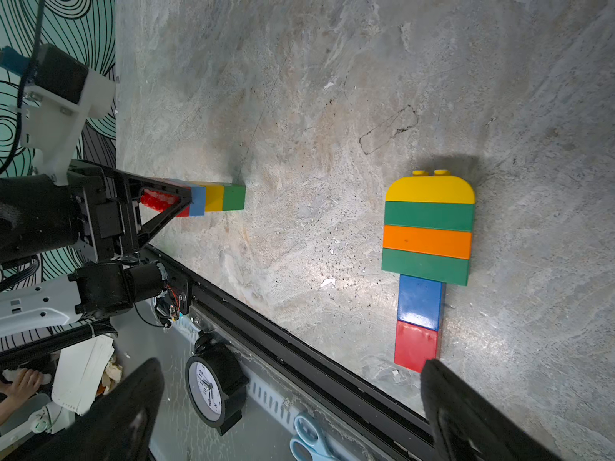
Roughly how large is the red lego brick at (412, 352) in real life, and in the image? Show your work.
Physical span ≈ 3.8 cm
Edges: (408, 369), (421, 327)
Span in the image = √((421 - 408)² + (369 - 327)²) = 44 px
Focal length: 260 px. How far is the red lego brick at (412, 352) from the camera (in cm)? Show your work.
Depth = focal length · physical span / span in the image = 260 · 3.8 / 44 = 22.5 cm
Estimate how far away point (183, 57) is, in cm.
43.4
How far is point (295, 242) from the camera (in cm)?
32.6
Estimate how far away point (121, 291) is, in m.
0.44
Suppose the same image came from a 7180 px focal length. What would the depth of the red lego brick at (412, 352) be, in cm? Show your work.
Depth = focal length · physical span / span in the image = 7180 · 3.8 / 44 = 620.1 cm
